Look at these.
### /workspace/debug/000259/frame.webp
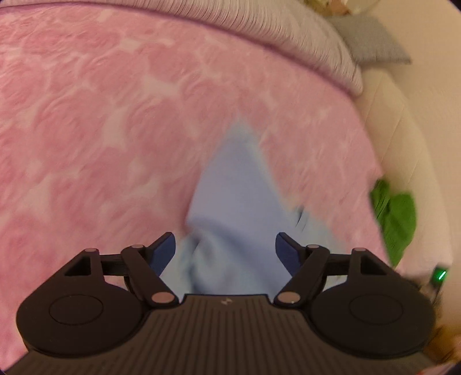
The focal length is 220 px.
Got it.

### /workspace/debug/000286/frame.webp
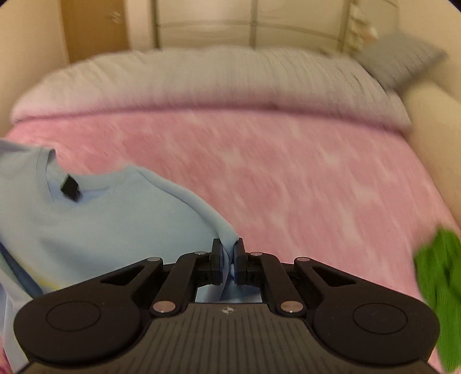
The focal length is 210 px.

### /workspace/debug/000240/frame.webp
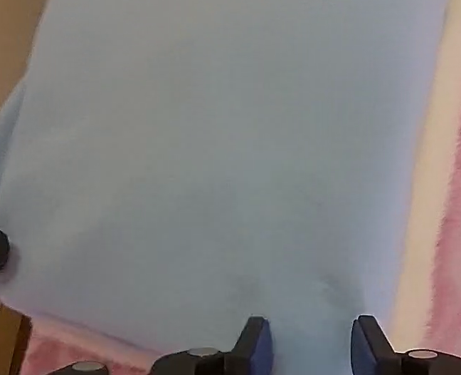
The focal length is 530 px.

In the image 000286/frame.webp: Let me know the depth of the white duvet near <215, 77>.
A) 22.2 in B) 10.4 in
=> A) 22.2 in
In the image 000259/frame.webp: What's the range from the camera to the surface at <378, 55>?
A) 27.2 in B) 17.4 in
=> A) 27.2 in
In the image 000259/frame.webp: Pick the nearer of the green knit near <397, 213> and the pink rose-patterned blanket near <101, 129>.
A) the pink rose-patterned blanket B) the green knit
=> A) the pink rose-patterned blanket
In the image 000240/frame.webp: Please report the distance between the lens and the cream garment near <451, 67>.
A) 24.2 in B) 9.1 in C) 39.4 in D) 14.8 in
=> B) 9.1 in
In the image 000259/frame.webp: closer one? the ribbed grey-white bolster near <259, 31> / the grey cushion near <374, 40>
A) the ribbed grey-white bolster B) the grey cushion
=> A) the ribbed grey-white bolster
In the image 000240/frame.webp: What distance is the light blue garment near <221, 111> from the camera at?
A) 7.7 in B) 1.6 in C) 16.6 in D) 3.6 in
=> A) 7.7 in
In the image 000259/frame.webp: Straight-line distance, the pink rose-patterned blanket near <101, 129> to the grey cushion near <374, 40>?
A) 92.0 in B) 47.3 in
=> B) 47.3 in
